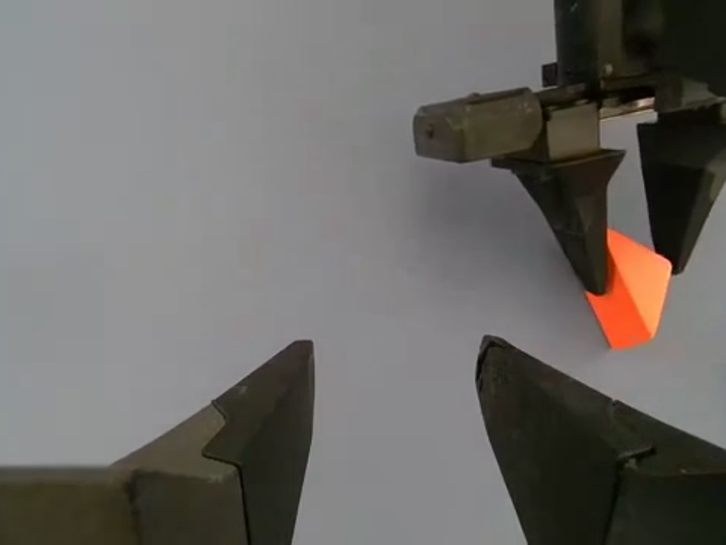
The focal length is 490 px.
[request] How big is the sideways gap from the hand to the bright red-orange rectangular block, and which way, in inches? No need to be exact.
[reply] right 5 inches
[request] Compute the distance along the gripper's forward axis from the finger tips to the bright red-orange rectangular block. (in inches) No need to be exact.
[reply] approx. 4 inches
